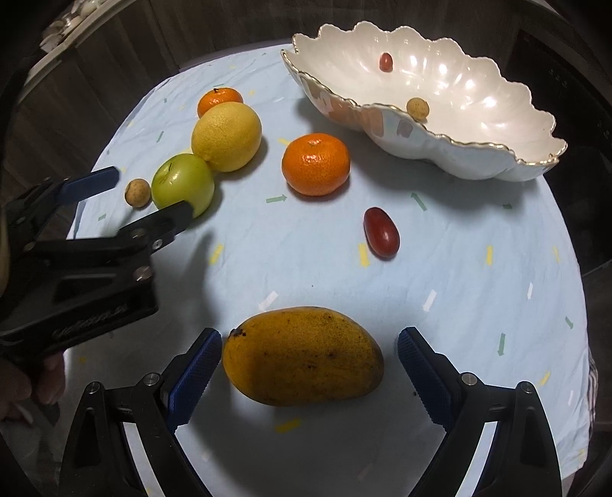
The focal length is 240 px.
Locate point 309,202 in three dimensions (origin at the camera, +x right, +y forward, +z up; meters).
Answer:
(0.000, 0.160, 0.042)

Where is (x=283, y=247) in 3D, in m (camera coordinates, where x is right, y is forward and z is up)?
(-0.017, 0.149, 0.010)

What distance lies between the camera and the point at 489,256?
13.4cm

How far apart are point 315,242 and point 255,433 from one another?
0.123 meters

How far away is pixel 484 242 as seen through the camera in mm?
138

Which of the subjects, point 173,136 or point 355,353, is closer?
point 355,353

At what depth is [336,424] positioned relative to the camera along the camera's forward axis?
10.7 cm

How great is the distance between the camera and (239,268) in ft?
0.476

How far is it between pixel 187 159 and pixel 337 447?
0.201 metres

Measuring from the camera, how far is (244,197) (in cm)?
16.5

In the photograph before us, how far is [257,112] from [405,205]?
17.6 centimetres

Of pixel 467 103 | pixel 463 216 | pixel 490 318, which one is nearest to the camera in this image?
pixel 490 318

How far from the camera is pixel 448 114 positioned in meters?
0.183

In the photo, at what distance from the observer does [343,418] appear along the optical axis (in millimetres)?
109

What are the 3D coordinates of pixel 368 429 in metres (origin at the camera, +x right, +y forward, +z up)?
(0.033, 0.105, -0.092)

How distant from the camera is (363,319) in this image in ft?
0.423

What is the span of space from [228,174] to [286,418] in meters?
0.180

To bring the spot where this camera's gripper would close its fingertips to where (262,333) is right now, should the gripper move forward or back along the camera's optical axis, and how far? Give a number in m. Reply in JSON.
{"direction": "back", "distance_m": 0.031}

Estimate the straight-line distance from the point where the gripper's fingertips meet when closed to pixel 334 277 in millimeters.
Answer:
33

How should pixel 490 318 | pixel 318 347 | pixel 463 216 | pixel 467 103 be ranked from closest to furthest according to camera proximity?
pixel 318 347, pixel 490 318, pixel 463 216, pixel 467 103

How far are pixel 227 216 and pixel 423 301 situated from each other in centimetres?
14.3

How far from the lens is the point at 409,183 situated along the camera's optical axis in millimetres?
160

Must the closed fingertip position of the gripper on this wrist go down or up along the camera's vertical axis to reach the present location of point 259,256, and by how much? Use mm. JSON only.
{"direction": "up", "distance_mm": 41}

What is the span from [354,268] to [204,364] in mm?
98

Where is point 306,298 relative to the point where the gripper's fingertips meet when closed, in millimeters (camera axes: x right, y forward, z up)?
(-3, 7, 17)

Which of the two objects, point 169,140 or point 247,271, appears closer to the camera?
point 247,271
